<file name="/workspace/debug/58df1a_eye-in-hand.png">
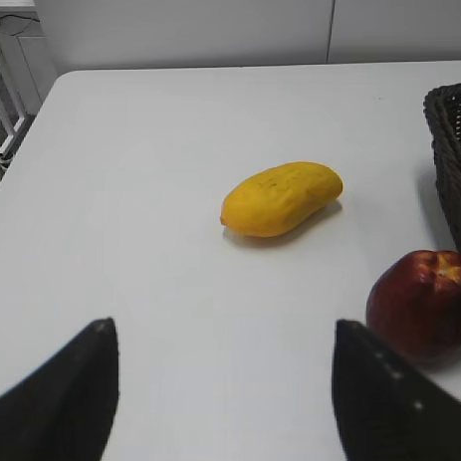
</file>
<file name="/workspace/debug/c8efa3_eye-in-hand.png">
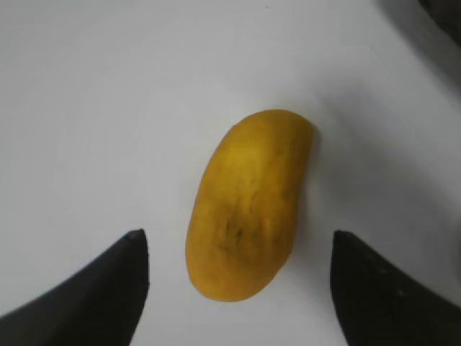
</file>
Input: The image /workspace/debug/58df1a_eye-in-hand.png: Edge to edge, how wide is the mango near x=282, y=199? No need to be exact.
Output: 6 centimeters
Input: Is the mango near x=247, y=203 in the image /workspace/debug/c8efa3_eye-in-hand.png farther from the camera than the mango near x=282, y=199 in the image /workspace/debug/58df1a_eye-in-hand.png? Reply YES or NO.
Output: NO
